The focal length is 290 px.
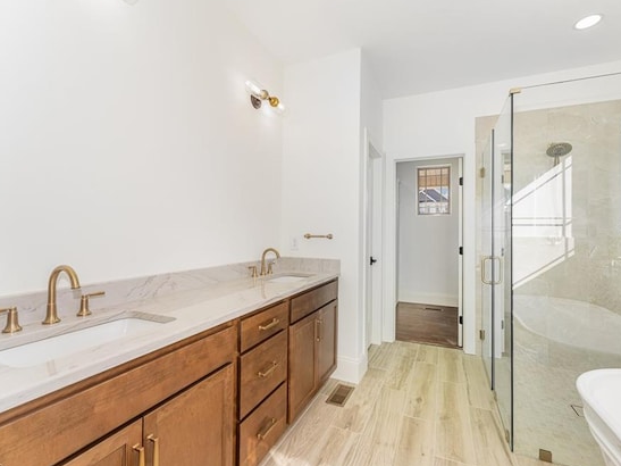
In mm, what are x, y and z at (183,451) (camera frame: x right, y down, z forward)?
(-450, 776, 1035)

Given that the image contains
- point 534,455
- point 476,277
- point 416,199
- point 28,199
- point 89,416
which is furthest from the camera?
point 416,199

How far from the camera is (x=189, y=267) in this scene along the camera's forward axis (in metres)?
1.77

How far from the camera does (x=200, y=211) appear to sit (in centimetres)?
186

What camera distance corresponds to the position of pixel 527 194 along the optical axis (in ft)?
7.49

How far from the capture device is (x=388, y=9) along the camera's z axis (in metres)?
2.01

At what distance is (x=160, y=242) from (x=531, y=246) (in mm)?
2830

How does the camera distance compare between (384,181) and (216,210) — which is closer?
(216,210)

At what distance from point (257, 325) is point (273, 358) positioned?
27 centimetres

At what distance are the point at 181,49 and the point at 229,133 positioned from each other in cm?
55

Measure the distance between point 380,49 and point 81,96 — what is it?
7.33ft

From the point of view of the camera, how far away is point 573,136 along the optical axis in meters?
2.37

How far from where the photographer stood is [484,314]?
9.44ft

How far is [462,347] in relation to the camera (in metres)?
3.08

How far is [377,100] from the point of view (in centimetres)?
314

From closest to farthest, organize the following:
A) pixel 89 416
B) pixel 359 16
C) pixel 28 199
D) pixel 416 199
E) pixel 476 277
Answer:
pixel 89 416 < pixel 28 199 < pixel 359 16 < pixel 476 277 < pixel 416 199

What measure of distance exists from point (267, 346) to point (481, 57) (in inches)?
118

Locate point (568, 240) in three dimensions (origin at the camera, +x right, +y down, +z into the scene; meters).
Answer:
(2.20, 0.06, 2.39)

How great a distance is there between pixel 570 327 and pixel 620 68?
2.37 meters

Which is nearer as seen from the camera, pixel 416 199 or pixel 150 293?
pixel 150 293

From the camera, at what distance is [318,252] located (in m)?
2.58

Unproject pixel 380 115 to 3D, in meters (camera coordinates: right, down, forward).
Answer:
(0.82, -1.36, 3.30)
